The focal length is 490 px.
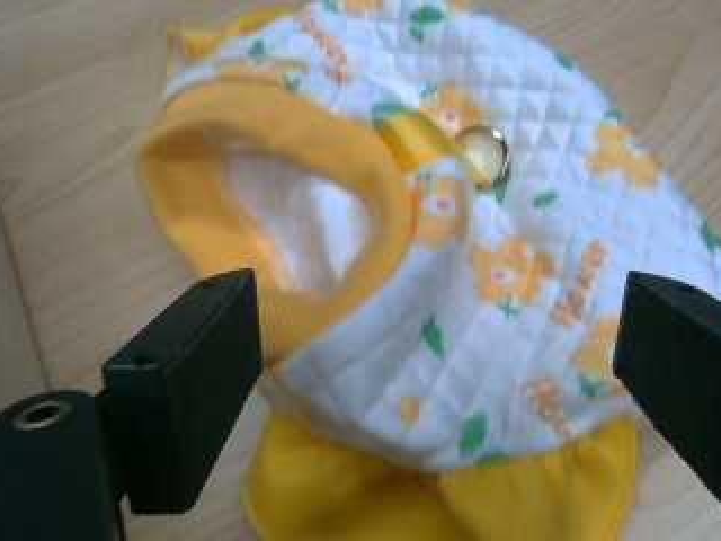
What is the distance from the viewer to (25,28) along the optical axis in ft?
0.839

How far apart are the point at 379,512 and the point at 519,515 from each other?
0.123 ft

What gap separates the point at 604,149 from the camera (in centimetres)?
15.6

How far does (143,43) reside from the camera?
0.244m

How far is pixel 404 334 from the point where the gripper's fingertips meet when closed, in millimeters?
14

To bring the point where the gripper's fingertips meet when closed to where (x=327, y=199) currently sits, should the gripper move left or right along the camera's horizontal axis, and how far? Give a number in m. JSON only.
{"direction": "left", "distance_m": 0.027}

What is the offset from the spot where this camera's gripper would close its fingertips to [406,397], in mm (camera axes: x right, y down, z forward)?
(-6, 23, 4)

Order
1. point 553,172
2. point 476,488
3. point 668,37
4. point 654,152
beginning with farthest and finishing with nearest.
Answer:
point 668,37, point 654,152, point 553,172, point 476,488

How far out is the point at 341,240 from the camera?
14.4 cm

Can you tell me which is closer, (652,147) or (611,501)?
(611,501)

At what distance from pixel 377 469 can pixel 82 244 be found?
0.464 ft

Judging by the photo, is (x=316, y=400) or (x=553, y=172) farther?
(x=553, y=172)

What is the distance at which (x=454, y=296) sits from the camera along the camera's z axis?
0.469ft

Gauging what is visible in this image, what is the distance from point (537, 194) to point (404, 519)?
0.106m

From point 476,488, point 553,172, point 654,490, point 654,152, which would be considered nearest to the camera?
point 476,488

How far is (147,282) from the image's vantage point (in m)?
0.182

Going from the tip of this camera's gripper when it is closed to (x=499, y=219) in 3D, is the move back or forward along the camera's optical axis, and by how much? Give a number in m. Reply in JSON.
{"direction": "forward", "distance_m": 0.050}

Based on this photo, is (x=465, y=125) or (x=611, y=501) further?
(x=465, y=125)

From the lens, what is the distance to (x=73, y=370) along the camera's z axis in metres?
0.168

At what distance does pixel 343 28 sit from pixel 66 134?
0.431 ft

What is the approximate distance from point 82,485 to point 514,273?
0.427 ft

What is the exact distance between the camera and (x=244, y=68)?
16.0cm

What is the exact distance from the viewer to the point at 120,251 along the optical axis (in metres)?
0.189

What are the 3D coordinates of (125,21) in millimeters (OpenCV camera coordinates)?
(-118, -126, 253)

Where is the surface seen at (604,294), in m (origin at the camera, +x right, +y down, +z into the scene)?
(0.070, 0.007, 0.136)

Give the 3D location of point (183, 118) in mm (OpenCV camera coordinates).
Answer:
(-53, -46, 151)

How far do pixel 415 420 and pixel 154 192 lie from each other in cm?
10.8
